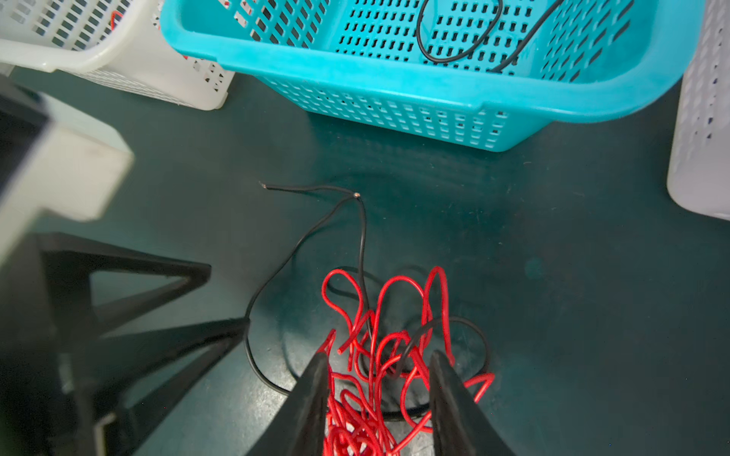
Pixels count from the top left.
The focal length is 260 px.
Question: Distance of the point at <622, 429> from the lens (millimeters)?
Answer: 146

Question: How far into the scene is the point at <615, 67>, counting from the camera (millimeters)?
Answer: 105

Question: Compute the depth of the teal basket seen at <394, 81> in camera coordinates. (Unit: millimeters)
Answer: 109

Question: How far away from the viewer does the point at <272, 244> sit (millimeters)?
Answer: 223

